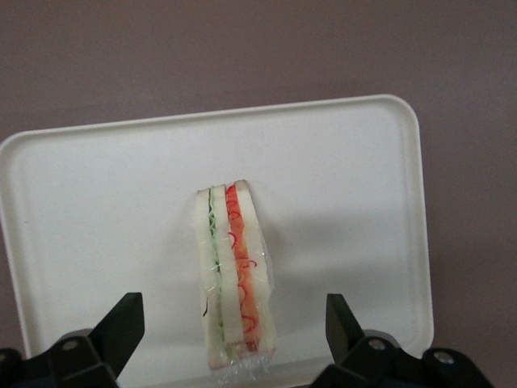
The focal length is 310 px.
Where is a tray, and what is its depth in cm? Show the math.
Position in the image: (106, 203)
Endpoints: (11, 273), (426, 230)
Span in the image = √((426 - 11)² + (273 - 230)²) = 417 px
Actual span ≈ 38.2 cm
Distance from the camera = focal length · actual span / span in the image = 310 · 38.2 / 417 = 28.4 cm
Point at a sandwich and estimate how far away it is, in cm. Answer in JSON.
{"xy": [235, 279], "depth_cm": 22.4}
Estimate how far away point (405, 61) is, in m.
0.296
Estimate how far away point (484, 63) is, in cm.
30.3
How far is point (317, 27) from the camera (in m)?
0.287
